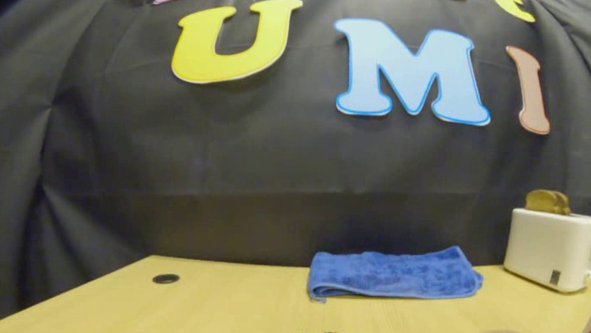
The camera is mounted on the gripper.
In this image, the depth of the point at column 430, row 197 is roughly 0.54 m.
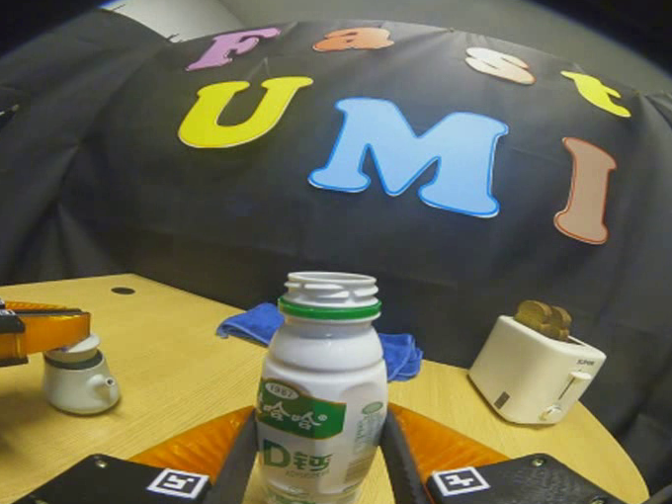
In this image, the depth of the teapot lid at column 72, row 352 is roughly 0.17 m.
